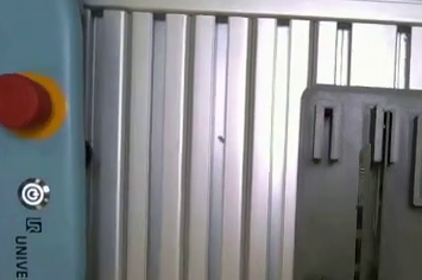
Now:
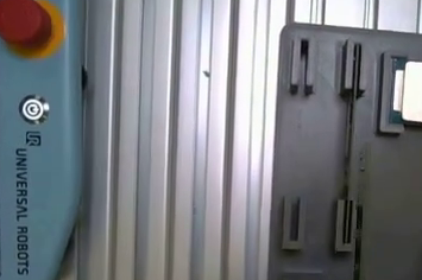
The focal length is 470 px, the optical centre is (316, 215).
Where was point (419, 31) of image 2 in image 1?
out of view
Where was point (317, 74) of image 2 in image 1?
[343, 140]
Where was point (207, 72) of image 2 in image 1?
[222, 138]
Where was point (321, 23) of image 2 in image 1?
[346, 83]
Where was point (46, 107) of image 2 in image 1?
[47, 190]
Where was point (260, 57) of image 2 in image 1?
[280, 121]
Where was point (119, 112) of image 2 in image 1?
[128, 184]
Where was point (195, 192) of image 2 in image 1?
[210, 270]
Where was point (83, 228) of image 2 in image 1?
out of view
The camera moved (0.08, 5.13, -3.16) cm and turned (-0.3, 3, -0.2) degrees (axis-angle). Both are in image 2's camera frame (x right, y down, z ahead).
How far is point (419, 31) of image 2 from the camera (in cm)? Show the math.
Match in image 1: out of view, so can't triangulate
Depth by eye ≈ 35.1 cm
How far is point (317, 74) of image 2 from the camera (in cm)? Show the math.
Match in image 1: (343, 140)
Lens distortion: small
With the camera's turn undone = (343, 140) rotated by (0.3, -3, 0.2) degrees = (319, 138)
Shift in y = 138 − 74 = 64 px
Pixels from centre = 138 − 215 = -77 px
Depth = (focal length × move down − pixels from centre × move ahead) ÷ shift = (470 × 5.13 − (-77) × (-3.16)) ÷ 64 = (2411.1 − 243.32) ÷ 64 = 2167.78 ÷ 64 = 33.9 cm
